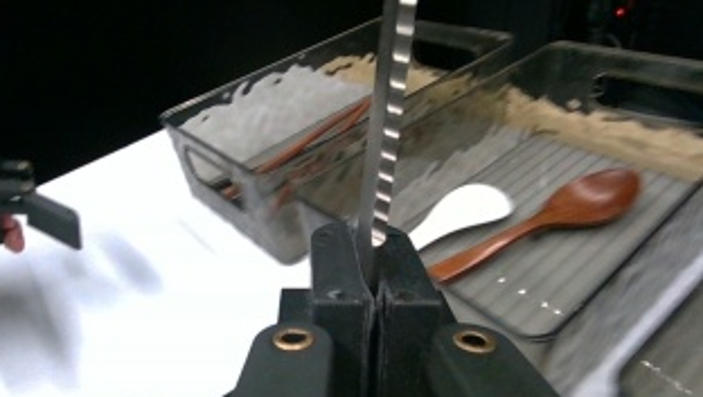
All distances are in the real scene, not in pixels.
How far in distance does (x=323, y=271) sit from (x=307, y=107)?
42.4 cm

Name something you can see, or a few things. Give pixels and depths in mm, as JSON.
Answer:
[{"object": "wooden spoon", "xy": [550, 217], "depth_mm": 324}, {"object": "knife", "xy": [393, 98], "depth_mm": 79}, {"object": "white spoon", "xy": [458, 213], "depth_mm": 337}]

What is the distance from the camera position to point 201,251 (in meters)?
0.36

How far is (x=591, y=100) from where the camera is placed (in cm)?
39.8

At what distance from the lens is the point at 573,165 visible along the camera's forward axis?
391mm

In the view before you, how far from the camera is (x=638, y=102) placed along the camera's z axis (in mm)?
1719

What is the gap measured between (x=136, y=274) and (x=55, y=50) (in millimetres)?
526

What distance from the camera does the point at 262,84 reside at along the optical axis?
0.45 metres

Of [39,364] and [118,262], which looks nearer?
[39,364]

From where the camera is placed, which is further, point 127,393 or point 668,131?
point 668,131

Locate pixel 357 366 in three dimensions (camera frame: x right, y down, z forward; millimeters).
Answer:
(1, 26, 75)

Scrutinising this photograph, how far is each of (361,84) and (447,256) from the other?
0.27 meters

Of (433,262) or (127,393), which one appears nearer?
(127,393)

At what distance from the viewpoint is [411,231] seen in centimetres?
35.1

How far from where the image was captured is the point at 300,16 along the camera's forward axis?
1057mm

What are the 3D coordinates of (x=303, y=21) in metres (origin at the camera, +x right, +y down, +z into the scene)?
(-0.107, -0.380, 1.068)

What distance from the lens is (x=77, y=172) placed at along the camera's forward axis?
1.620ft

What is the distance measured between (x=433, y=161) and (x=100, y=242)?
0.28 meters
